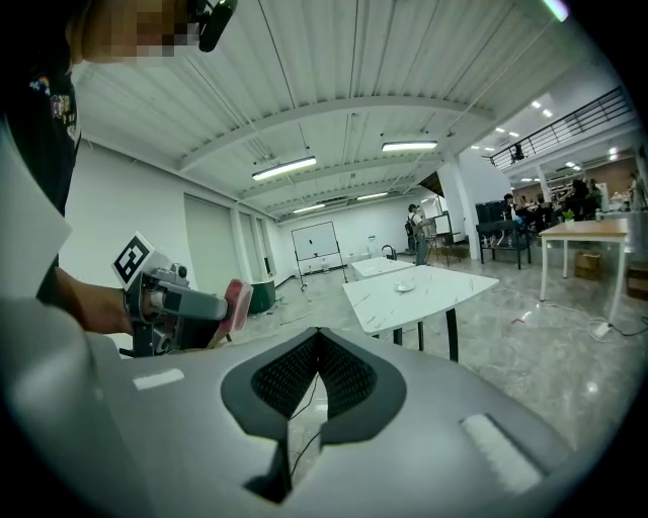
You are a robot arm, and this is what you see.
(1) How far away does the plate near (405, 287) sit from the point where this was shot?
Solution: 78 cm
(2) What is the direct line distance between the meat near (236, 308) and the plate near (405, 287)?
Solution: 85 cm
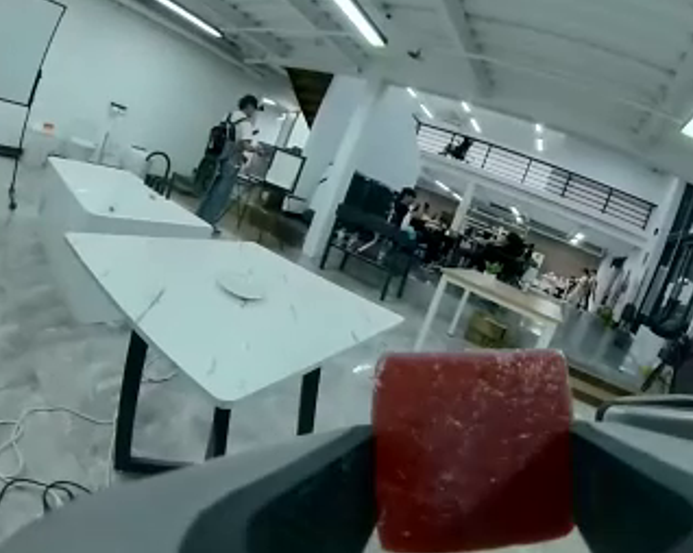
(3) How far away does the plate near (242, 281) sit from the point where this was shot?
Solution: 92 cm
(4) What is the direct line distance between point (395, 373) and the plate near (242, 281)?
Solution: 87 cm
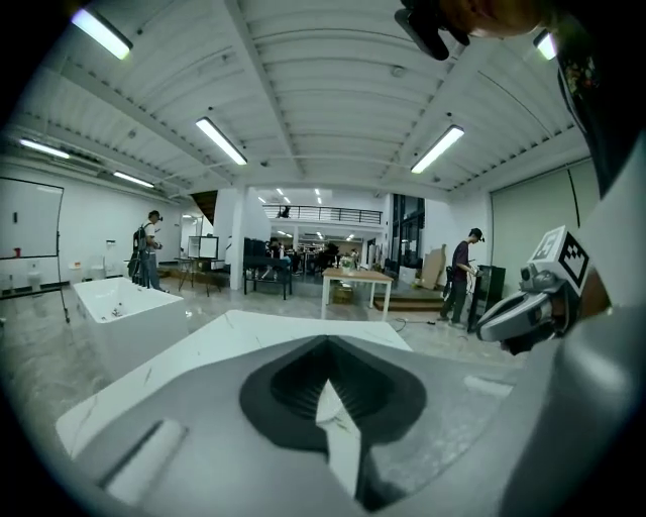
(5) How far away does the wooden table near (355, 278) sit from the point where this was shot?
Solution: 205 cm
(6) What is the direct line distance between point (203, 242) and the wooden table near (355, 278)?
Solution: 302 cm
